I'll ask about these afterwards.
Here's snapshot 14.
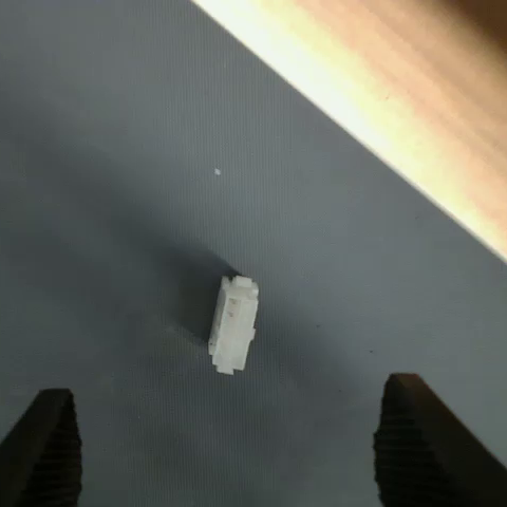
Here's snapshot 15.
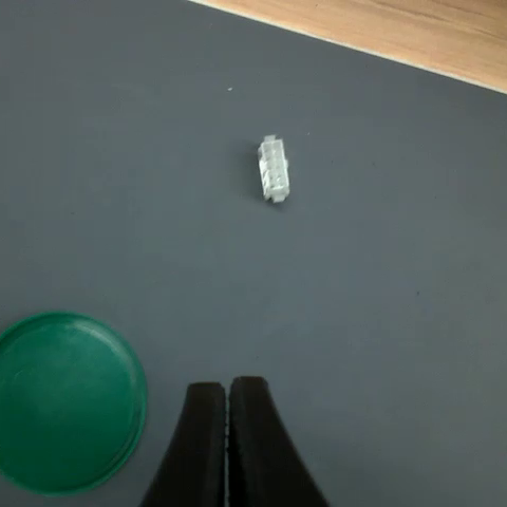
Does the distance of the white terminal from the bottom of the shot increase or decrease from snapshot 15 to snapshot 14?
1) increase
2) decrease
2)

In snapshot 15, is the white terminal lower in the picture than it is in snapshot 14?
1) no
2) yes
1)

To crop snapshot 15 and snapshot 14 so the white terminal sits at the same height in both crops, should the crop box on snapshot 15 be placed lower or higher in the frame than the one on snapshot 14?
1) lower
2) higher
2)

